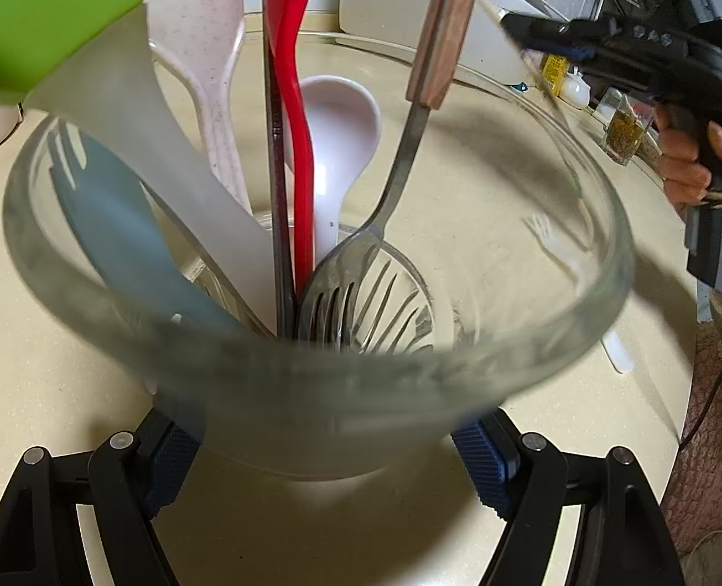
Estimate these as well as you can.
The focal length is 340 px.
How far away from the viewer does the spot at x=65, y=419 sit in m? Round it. 0.09
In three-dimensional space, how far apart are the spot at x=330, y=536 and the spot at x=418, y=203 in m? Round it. 0.18
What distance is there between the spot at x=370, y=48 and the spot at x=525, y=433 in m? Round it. 0.54
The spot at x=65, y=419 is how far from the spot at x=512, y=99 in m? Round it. 0.59
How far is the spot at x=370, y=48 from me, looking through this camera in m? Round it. 0.42
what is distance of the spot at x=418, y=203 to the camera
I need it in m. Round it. 0.20
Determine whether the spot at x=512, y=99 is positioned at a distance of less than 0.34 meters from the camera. No.
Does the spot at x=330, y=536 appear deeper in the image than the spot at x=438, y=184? No.
